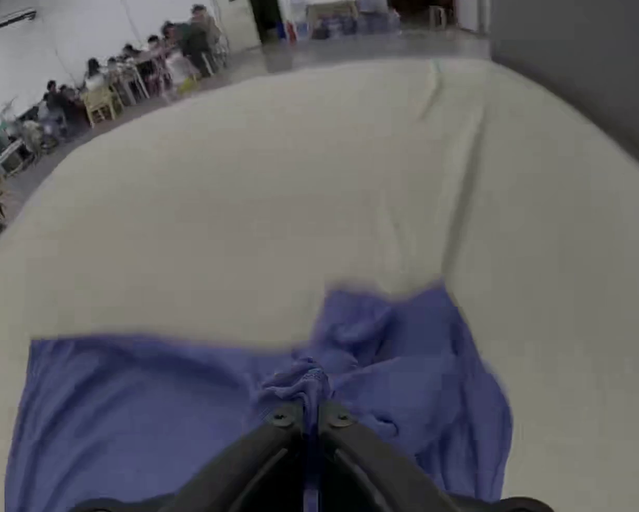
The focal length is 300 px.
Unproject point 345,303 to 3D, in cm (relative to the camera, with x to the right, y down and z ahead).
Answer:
(2.4, 4.5, 27.9)

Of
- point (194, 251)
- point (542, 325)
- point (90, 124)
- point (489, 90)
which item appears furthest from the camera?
point (90, 124)

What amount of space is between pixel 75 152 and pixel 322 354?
1.667 meters

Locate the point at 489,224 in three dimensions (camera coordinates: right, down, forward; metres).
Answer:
(0.206, -0.040, 0.322)

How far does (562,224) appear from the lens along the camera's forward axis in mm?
301

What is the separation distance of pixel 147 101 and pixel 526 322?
5.688m

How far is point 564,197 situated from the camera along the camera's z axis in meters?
0.331

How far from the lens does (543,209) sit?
1.060 ft

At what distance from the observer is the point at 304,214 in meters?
0.387

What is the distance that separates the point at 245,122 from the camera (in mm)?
680

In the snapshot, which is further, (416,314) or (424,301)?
(424,301)

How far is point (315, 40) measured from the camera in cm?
489.5

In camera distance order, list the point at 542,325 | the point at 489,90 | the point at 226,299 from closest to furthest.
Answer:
the point at 542,325
the point at 226,299
the point at 489,90

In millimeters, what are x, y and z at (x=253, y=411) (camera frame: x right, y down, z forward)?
(-39, 93, 158)

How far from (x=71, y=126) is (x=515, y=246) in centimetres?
667.1

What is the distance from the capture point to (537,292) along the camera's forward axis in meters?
0.249

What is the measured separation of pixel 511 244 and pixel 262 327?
291mm

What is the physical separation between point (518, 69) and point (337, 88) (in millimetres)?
641

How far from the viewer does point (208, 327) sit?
0.292 meters

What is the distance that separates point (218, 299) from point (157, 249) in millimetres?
165

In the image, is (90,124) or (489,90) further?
(90,124)

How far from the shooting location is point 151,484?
130 millimetres
